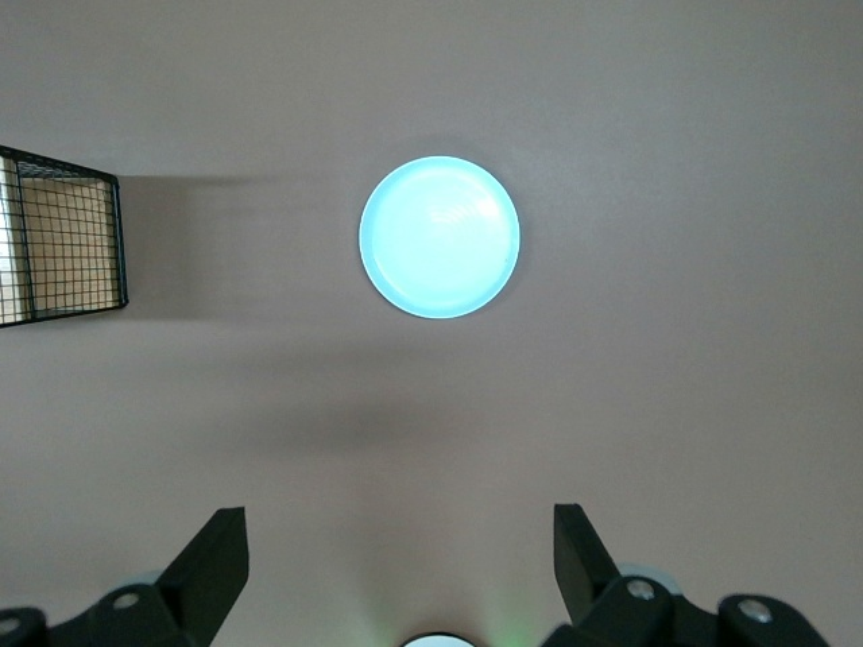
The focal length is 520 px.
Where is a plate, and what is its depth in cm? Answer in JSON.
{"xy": [438, 225], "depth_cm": 61.3}
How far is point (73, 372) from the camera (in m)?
0.652
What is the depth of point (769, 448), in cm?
64.4
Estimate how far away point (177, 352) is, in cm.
64.5
